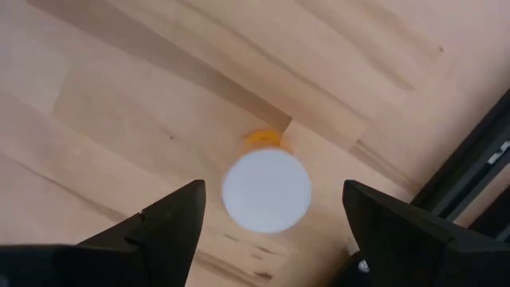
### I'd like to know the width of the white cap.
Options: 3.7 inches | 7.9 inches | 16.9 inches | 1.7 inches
1.7 inches

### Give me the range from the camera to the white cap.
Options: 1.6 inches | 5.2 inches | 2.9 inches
5.2 inches

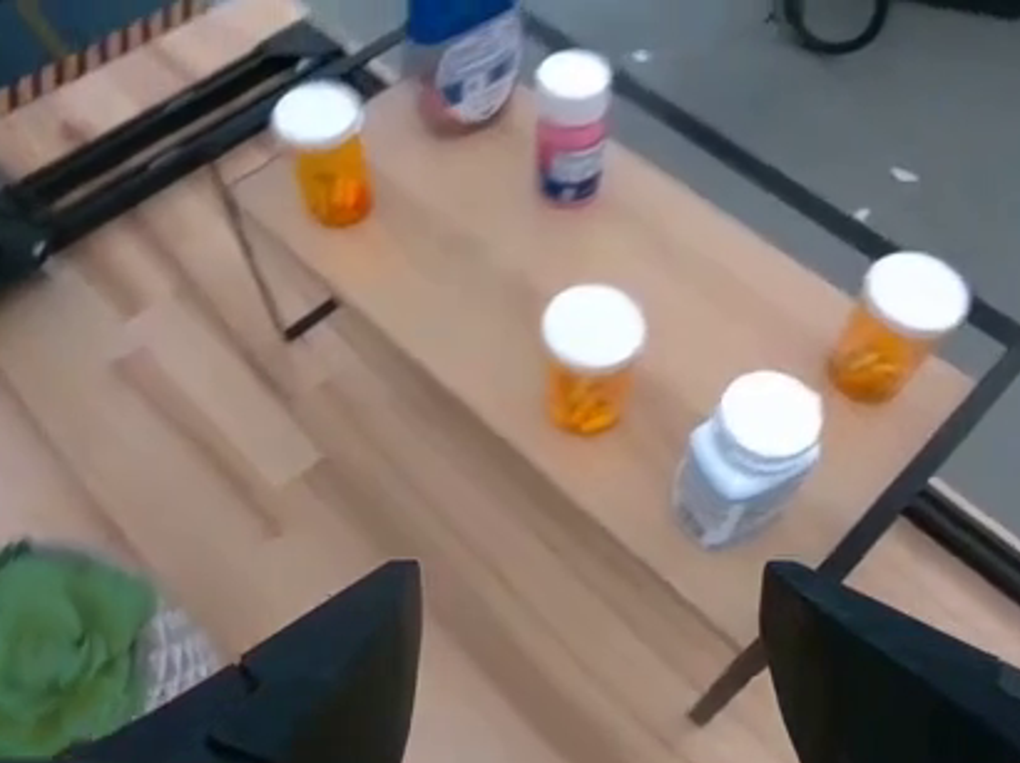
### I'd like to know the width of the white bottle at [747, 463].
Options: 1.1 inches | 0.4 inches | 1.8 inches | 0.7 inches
1.8 inches

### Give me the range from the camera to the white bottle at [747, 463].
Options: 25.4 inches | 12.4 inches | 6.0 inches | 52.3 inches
12.4 inches

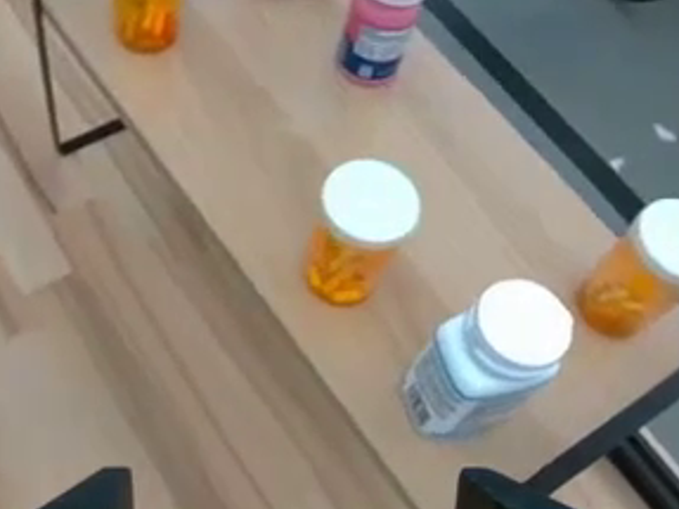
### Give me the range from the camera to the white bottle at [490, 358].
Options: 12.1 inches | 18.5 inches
12.1 inches

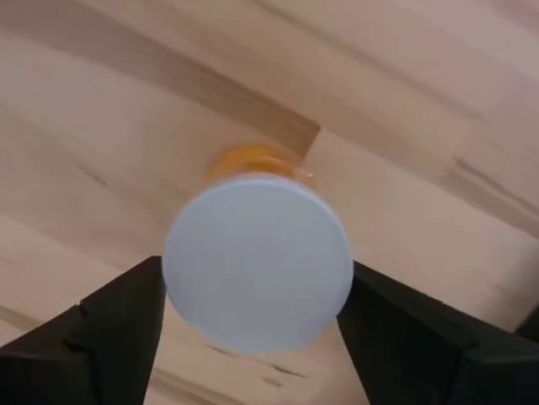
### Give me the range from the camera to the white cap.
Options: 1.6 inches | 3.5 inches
3.5 inches

